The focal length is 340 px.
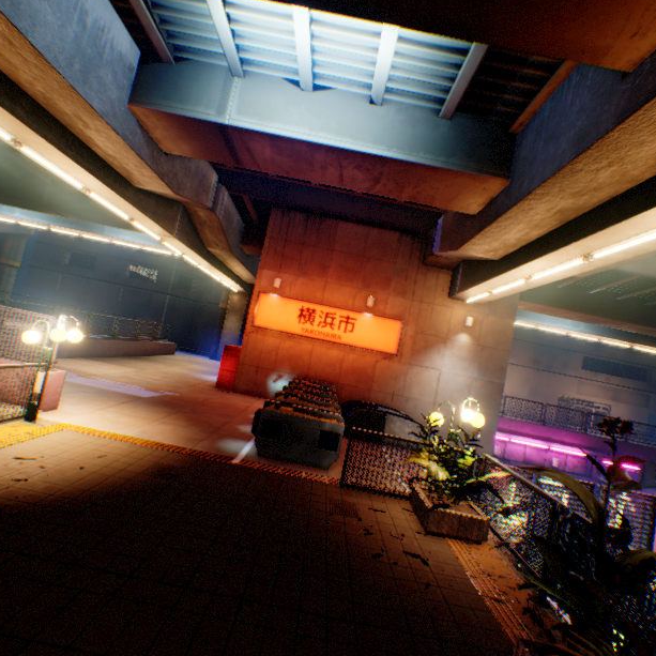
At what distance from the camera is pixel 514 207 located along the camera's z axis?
8019 mm

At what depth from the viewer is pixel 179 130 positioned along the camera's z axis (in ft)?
30.3

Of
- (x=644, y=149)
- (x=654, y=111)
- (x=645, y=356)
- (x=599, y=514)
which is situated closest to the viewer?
(x=599, y=514)

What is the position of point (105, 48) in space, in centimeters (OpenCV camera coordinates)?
(-485, -608, 754)

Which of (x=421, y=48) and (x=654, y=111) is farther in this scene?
(x=421, y=48)

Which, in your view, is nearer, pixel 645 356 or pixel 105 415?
pixel 105 415

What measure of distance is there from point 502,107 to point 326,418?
27.9ft

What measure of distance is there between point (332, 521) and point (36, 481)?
436cm

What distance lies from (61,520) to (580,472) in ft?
80.0

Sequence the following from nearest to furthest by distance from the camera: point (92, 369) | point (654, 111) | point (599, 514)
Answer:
point (599, 514), point (654, 111), point (92, 369)

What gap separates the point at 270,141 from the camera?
29.2 feet

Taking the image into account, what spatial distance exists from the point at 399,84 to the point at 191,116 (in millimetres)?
5162

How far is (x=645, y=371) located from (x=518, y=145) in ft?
159

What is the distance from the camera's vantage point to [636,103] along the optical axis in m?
4.85

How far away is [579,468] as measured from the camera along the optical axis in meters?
19.7

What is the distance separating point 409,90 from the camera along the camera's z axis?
823 cm

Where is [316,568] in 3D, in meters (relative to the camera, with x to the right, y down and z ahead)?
(-0.14, 2.96, 4.19)

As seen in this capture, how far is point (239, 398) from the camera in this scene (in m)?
14.2

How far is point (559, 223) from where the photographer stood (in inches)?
328

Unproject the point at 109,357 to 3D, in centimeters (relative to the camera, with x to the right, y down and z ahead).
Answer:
(-1165, 161, 1831)

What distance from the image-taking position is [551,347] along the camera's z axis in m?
40.9

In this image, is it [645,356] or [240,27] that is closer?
[240,27]

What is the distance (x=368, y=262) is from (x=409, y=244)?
6.96 feet
